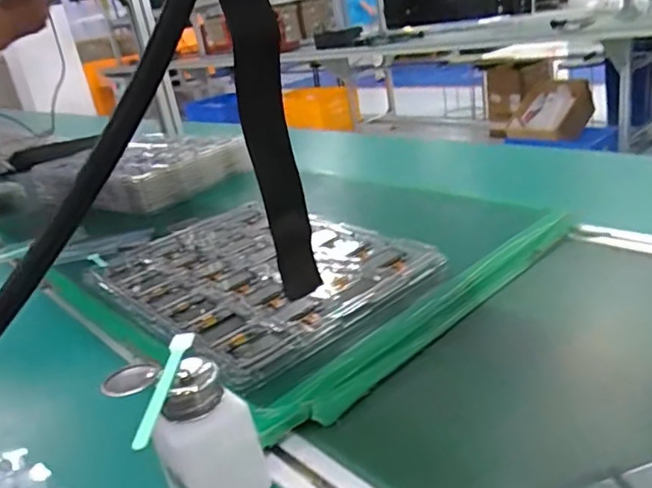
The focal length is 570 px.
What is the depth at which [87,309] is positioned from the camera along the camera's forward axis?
0.670 m

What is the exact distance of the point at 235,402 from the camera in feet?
1.175

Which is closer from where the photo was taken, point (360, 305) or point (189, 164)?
point (360, 305)

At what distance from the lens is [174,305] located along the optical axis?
0.597 metres

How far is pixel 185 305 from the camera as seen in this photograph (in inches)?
23.40

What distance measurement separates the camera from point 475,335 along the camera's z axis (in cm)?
53.7

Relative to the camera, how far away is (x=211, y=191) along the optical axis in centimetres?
96.6

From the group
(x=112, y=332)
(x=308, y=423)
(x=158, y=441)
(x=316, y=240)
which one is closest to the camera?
(x=158, y=441)

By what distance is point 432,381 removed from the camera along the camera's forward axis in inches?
19.34

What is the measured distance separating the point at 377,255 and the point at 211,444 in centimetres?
33.1

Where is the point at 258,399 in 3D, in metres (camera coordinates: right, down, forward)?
(-0.053, 0.123, 0.449)

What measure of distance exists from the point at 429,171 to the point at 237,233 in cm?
98.4

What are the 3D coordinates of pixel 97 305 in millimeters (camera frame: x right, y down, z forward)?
(-267, 71, 663)

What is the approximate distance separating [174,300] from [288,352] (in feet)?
0.577

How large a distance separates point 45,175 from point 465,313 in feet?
2.745

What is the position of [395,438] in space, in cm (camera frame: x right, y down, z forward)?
(5.5, 15.4, 45.1)

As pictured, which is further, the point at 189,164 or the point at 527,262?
the point at 189,164

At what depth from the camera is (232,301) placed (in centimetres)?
58.5

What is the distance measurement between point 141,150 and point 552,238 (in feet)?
2.600

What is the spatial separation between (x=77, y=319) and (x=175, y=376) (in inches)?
14.82

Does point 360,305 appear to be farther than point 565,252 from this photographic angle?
No

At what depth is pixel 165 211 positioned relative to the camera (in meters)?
0.948

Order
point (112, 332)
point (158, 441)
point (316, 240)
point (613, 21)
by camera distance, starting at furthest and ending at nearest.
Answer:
point (613, 21), point (316, 240), point (112, 332), point (158, 441)
